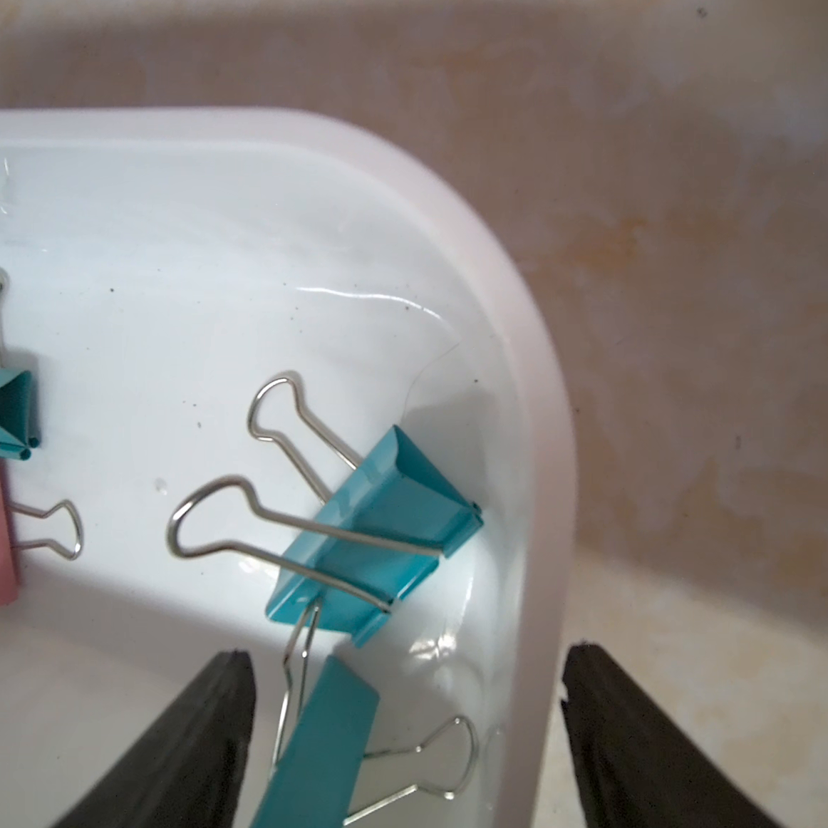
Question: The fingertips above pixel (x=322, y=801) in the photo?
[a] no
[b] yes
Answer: [b] yes

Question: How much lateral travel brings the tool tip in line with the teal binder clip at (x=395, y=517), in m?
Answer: 0.001 m left

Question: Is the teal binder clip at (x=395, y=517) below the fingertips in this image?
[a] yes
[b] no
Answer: [b] no

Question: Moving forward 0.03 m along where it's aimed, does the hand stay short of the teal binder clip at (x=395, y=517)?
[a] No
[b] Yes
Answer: [b] Yes

